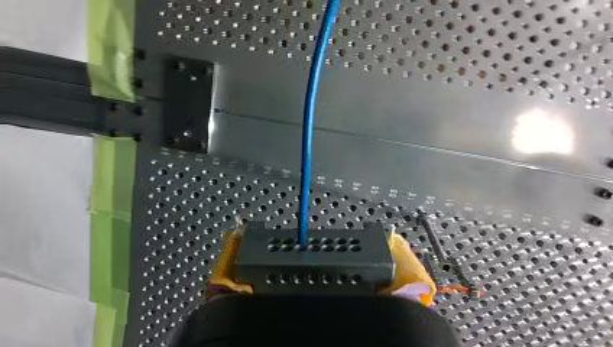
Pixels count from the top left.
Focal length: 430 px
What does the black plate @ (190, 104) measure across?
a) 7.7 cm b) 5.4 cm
b

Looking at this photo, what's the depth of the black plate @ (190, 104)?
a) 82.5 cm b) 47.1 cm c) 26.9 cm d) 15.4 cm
b

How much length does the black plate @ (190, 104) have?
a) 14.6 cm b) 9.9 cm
b

